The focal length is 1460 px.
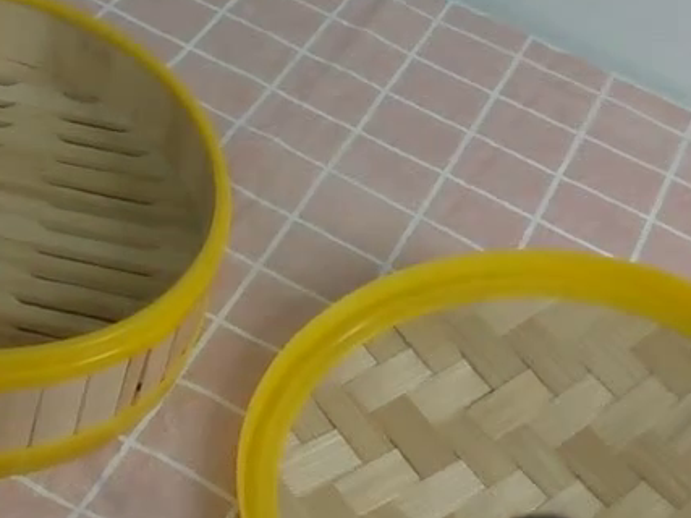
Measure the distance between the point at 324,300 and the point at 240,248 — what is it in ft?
0.15

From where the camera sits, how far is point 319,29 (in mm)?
796

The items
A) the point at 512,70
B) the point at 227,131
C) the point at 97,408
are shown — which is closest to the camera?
the point at 97,408

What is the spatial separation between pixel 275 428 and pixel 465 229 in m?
0.18

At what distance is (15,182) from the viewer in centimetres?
61.5

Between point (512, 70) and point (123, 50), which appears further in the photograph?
point (512, 70)

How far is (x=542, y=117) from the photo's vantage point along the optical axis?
0.79m

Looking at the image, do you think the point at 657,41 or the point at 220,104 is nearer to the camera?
the point at 220,104

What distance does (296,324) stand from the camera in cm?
63.7

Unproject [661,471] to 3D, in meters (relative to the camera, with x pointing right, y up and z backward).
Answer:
(0.117, -0.080, -0.576)

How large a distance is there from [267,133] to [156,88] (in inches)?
4.05

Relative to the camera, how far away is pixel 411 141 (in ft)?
2.45

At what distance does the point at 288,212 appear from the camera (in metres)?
0.69

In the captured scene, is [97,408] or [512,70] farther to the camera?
[512,70]

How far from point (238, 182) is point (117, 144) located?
72 millimetres

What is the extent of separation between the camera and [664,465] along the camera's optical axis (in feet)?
1.89

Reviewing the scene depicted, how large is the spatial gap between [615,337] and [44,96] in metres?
0.27

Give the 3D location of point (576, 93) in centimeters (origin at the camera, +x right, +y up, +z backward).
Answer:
(12.3, 8.9, -81.6)

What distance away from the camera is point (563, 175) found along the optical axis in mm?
761

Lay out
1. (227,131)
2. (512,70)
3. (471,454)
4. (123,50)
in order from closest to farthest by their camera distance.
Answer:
1. (471,454)
2. (123,50)
3. (227,131)
4. (512,70)

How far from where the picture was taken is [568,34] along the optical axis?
0.85 metres

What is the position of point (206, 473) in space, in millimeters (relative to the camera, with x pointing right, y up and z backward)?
(-54, -83, -567)

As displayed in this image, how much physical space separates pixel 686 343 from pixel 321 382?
5.62 inches
